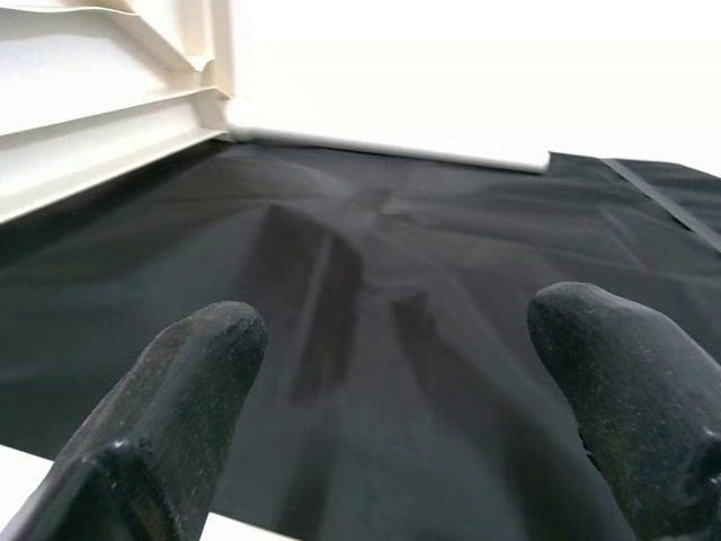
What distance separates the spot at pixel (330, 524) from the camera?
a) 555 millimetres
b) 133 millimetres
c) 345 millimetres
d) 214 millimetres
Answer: b)
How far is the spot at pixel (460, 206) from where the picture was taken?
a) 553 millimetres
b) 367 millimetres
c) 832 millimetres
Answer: b)
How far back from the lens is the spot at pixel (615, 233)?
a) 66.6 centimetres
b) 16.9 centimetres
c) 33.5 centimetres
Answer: c)
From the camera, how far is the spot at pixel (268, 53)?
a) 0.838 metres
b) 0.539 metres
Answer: b)
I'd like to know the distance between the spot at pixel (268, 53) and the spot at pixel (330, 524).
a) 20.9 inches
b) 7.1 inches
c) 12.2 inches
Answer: a)
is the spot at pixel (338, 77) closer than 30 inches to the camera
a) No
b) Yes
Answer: b)
